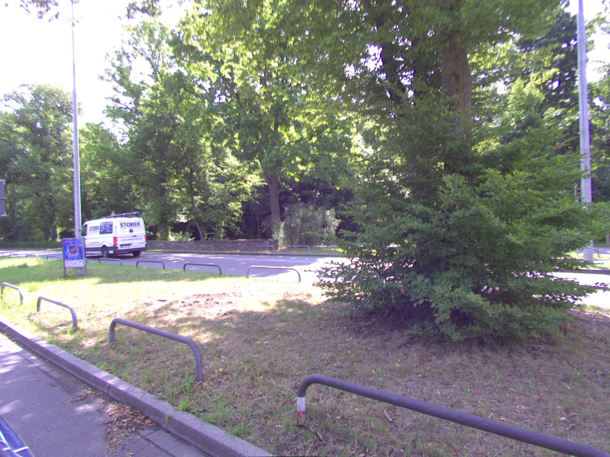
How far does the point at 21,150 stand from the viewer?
177 ft

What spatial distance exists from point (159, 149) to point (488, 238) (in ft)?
104

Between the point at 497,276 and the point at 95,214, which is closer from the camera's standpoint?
the point at 497,276

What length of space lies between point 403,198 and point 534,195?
1359 millimetres

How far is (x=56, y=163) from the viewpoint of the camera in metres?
50.3

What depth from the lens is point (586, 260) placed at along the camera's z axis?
429cm

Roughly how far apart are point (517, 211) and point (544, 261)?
53 cm

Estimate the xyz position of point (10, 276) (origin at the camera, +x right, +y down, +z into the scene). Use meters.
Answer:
(-9.54, 1.52, 12.00)

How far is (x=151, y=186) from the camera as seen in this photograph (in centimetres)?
3281

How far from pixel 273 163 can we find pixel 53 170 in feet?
123

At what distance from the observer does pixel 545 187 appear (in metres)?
3.64

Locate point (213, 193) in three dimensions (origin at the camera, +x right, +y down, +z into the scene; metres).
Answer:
(-7.40, -2.74, 30.35)

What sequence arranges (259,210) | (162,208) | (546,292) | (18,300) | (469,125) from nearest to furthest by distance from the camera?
(546,292) < (469,125) < (18,300) < (162,208) < (259,210)

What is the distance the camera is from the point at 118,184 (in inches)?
1516

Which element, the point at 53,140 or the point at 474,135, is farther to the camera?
the point at 53,140

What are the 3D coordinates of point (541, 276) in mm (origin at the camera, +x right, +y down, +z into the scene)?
(2366, 468, 3913)

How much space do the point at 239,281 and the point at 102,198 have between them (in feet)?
140

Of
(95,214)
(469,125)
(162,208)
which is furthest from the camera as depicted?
(95,214)

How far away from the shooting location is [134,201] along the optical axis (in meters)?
39.0

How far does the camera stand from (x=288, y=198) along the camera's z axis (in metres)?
45.1

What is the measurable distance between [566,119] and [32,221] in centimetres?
7021

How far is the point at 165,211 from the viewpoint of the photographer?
36.6 m
